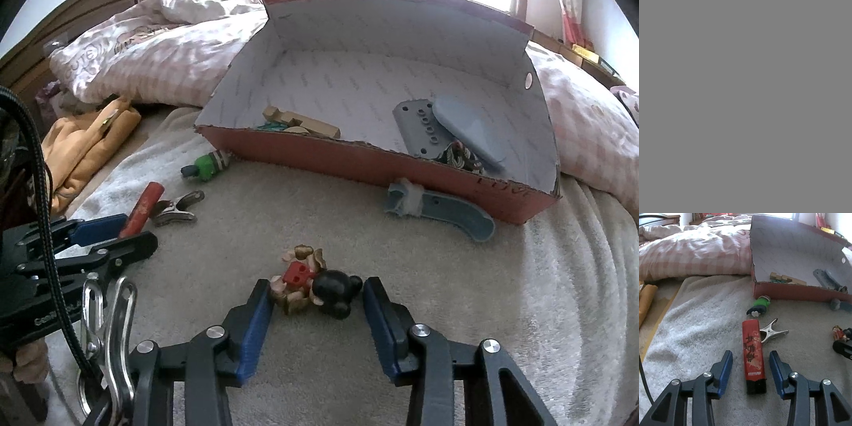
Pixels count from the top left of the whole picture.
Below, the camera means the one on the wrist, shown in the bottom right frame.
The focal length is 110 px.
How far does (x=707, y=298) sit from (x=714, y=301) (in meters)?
0.018

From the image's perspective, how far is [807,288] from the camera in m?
0.151

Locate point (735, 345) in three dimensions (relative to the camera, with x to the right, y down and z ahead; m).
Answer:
(-0.012, 0.032, 0.135)

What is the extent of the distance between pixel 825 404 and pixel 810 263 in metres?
0.298

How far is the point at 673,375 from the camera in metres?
0.104

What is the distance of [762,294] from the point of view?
176 millimetres

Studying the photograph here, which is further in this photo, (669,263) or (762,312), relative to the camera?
(669,263)

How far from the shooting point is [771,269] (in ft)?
0.699

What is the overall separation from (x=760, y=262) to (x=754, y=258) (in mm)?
17

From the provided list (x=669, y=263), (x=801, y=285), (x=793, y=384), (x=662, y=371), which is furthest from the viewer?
(x=669, y=263)

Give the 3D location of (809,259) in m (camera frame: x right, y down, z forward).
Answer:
(0.168, -0.163, 0.233)

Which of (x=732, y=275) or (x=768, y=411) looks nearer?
(x=768, y=411)

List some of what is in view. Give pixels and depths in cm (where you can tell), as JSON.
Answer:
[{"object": "rumpled pink-and-white checked duvet", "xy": [678, 255], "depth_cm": 20.6}, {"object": "walls", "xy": [845, 215]}]

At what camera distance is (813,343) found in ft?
0.432

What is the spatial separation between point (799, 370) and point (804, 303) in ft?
0.411

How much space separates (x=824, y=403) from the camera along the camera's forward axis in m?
0.041

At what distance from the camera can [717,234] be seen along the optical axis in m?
0.272

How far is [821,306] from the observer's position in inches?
7.12
